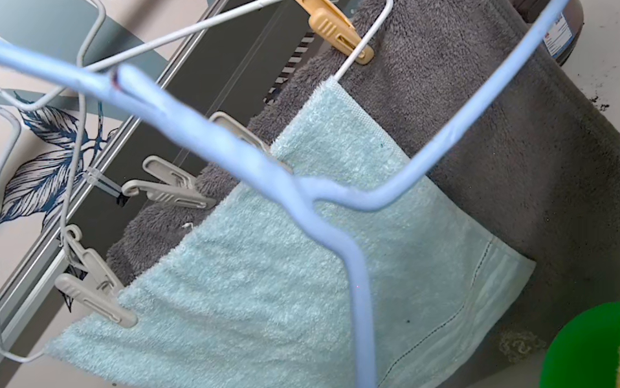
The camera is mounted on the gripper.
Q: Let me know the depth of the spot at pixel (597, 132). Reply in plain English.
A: The camera is 12.3 inches from the spot at pixel (597, 132).
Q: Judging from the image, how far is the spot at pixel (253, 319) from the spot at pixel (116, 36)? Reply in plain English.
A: Somewhere around 15.0 inches.
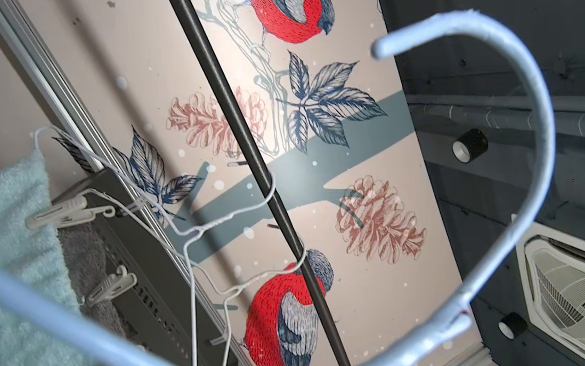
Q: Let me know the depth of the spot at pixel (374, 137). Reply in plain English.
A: The camera is 28.7 inches from the spot at pixel (374, 137).
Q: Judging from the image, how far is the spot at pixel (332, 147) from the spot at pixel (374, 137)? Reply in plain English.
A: Somewhere around 3.6 inches.
